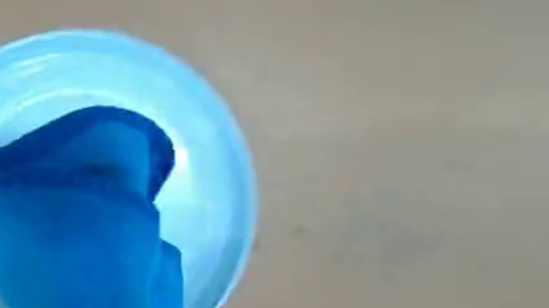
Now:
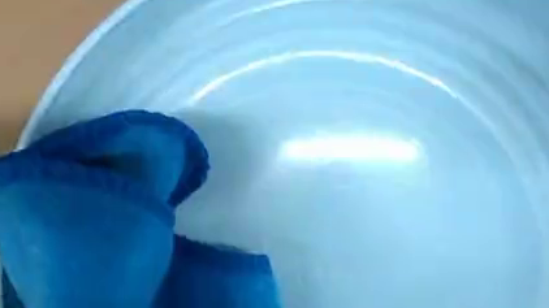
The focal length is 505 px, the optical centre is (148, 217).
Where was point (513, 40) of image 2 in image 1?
[168, 91]
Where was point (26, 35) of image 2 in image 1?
out of view
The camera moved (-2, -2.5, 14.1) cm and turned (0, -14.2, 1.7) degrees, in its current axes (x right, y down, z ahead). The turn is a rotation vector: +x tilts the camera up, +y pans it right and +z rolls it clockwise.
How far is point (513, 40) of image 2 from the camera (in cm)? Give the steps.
Match in image 1: (168, 91)
Lens distortion: small
Corrected for the turn = (168, 91) rotated by (0, 14.2, -1.7) degrees = (293, 83)
Parallax in x = 293 - 513 = -220 px
Pixels from centre = 293 - 148 = 145 px
Depth = (focal length * move right - pixels from centre * move ahead) / parallax = (505 * (-2) - 145 * 14.1) / (-220) = (-1010 - 2044.5) / (-220) = -3054.5 / (-220) = 13.9 cm
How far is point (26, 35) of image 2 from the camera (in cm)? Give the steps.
Match in image 1: out of view, so can't triangulate
Estimated depth ≈ 16.3 cm
